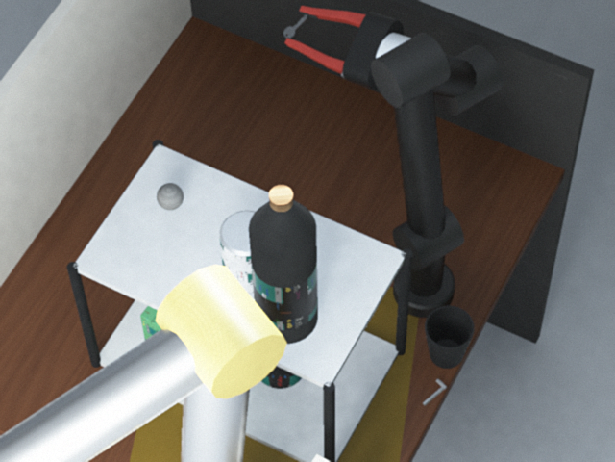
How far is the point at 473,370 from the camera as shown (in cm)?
343.0

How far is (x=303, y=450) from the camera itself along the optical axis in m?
2.67

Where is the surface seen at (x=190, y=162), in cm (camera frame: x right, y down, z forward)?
(-17.3, -10.2, 260.8)

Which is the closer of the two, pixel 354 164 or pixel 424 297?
pixel 424 297

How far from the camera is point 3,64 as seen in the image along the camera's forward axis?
384.1cm

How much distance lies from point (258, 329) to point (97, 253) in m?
0.62

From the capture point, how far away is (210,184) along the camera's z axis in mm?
2586

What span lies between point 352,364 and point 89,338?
40.9 cm

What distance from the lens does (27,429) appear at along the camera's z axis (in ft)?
6.63

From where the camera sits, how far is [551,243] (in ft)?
10.32

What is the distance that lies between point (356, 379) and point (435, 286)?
0.19 m

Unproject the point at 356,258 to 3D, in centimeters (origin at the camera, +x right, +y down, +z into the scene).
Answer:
(6.9, 3.9, 251.6)

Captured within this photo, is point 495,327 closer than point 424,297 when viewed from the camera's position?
No

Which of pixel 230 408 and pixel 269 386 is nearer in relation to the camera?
pixel 230 408

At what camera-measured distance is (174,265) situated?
2.51m

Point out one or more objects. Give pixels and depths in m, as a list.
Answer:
- cup (448, 335): 2.768 m
- bottle (285, 264): 2.261 m

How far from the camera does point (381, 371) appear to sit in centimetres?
273.9

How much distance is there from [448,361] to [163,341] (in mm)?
825
